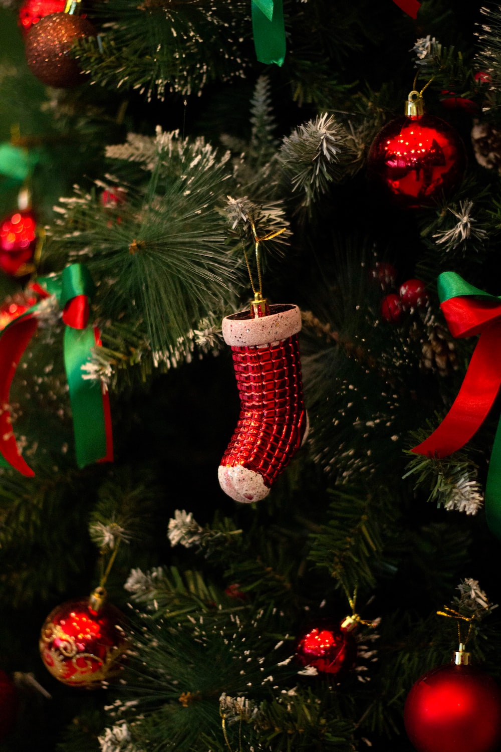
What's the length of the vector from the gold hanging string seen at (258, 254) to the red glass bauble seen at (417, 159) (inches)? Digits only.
4.5
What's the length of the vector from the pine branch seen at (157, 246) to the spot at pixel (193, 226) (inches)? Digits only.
1.0
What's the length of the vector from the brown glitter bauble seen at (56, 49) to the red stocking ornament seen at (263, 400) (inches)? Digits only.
11.6
